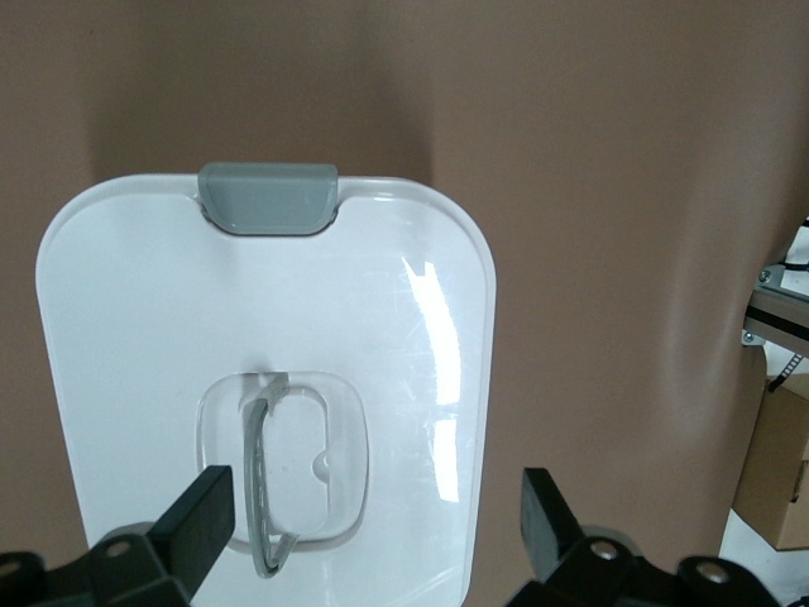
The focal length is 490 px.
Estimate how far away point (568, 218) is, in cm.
42.0
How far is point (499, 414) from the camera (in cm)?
46.9
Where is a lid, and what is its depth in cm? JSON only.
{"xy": [139, 329], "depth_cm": 24.4}
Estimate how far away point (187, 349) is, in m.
0.251
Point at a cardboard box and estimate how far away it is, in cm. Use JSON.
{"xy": [778, 481], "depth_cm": 49.3}
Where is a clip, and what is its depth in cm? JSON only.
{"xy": [269, 195], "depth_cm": 23.1}
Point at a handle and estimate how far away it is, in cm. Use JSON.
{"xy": [255, 474], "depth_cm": 26.7}
